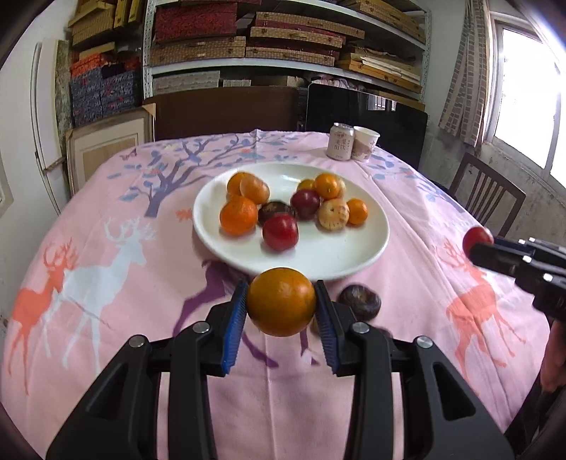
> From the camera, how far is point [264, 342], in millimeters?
Roughly 170 millimeters
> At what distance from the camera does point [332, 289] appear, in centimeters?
Roughly 21.6 centimeters
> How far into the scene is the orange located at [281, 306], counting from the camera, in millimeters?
Roughly 99 millimeters
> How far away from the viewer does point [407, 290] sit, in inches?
Roughly 8.6 inches
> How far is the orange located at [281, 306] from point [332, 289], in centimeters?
Roughly 13.1 centimeters
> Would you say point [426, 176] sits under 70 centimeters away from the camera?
No
